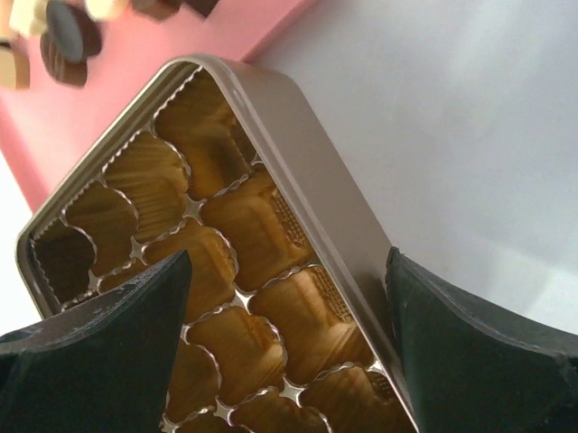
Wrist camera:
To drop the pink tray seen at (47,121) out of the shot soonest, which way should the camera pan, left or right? right
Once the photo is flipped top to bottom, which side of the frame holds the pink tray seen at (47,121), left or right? left
